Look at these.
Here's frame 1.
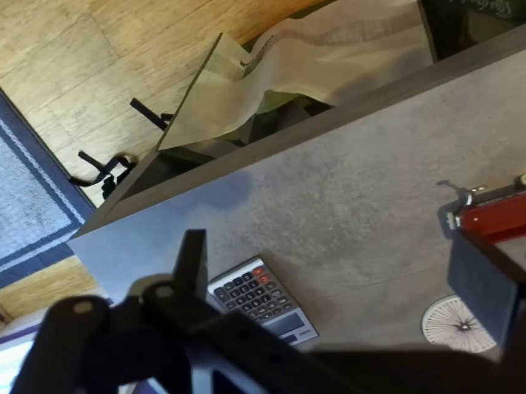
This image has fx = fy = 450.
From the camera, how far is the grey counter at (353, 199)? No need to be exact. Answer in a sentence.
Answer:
The depth at the grey counter at (353, 199) is 555 mm.
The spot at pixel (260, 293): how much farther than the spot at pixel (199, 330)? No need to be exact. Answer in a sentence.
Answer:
The spot at pixel (260, 293) is more remote from the camera than the spot at pixel (199, 330) by 546 mm.
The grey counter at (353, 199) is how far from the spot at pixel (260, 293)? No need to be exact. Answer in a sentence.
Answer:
Measured in 3D, the distance from the spot at pixel (260, 293) to the grey counter at (353, 199) is 194 mm.
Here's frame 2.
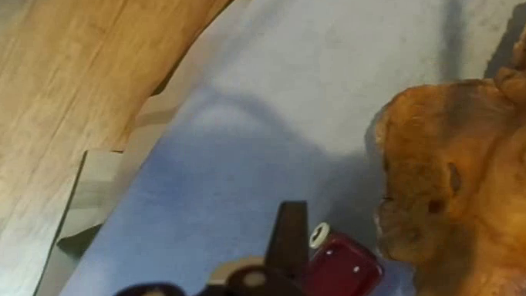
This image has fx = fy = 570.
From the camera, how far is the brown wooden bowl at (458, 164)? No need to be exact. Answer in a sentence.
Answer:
The distance between the lens and the brown wooden bowl at (458, 164) is 367 mm.
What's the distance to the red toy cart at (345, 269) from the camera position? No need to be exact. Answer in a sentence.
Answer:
Looking through the camera, the red toy cart at (345, 269) is about 406 mm away.
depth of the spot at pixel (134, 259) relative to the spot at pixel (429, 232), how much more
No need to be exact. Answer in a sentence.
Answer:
The extra depth of the spot at pixel (134, 259) over the spot at pixel (429, 232) is 82 mm.
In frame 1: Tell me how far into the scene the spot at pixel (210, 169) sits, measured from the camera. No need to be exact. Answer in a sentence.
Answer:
The distance between the lens and the spot at pixel (210, 169) is 621 mm.
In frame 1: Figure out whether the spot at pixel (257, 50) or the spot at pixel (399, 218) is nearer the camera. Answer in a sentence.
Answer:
Comparing the spot at pixel (399, 218) and the spot at pixel (257, 50), the smaller distance from the camera belongs to the spot at pixel (399, 218).
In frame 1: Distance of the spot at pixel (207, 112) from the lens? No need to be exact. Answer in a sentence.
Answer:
From the lens, the spot at pixel (207, 112) is about 951 mm away.
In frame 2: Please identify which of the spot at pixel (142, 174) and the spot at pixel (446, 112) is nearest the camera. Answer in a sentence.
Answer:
Looking at the spot at pixel (142, 174) and the spot at pixel (446, 112), the camera sits closer to the spot at pixel (446, 112).
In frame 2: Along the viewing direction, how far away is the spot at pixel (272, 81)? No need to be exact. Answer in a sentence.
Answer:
Looking through the camera, the spot at pixel (272, 81) is about 393 mm away.
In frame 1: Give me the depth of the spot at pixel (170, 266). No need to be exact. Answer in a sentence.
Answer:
The spot at pixel (170, 266) is at a depth of 656 mm.
